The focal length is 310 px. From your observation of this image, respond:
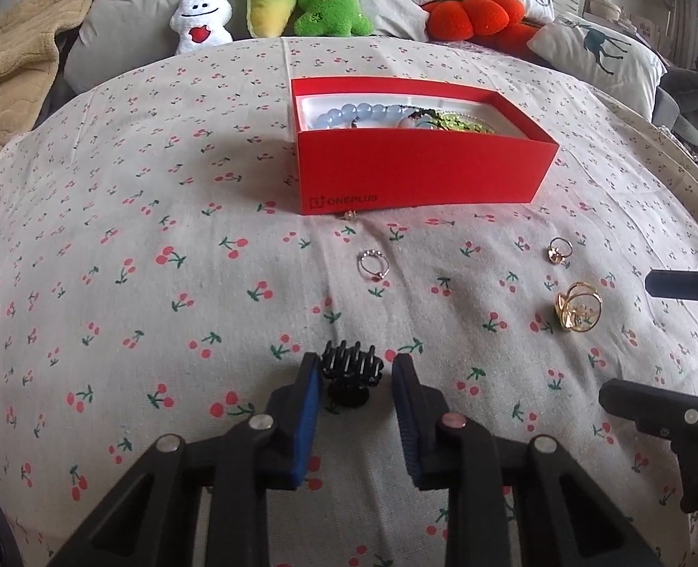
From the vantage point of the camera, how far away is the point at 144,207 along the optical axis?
17.4cm

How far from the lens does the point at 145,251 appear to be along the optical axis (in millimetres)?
149

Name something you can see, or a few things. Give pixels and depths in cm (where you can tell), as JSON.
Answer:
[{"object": "beige blanket", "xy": [1, 85]}, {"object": "small gold ring", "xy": [557, 251]}, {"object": "tiny stud", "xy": [350, 215], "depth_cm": 18.3}, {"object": "red box", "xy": [418, 170], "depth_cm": 17.0}, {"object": "silver ring", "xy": [373, 266]}]

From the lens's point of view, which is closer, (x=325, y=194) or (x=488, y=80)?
(x=325, y=194)

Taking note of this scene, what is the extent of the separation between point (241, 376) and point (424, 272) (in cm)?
10.3

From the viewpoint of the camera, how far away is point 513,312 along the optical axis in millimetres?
143

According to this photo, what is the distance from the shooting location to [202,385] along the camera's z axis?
11.3 centimetres

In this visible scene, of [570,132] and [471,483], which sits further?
[570,132]

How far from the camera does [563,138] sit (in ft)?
1.000

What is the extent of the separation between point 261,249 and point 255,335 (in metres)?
0.050

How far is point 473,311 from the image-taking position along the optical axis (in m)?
0.143

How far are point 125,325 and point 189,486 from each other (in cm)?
10.2

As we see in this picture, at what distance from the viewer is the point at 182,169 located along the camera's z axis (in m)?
0.202

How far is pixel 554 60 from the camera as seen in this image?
1.716ft

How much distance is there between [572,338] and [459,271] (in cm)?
7.6

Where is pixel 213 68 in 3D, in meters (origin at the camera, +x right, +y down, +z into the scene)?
(-0.177, -0.280, 0.303)

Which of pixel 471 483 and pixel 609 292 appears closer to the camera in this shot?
pixel 471 483

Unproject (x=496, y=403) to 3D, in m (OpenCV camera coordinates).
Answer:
(0.063, 0.051, 0.115)
